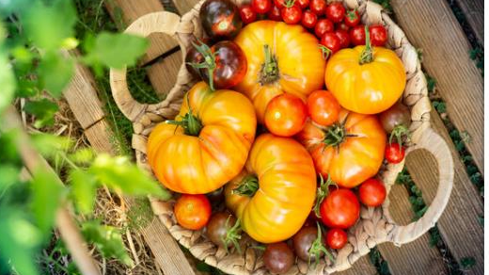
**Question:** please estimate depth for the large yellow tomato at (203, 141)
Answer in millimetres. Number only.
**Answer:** 826

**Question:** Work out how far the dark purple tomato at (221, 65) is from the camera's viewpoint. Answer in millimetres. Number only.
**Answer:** 830

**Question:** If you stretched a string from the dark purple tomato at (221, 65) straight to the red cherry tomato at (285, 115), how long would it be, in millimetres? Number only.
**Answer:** 75

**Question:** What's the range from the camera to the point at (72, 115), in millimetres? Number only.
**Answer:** 878

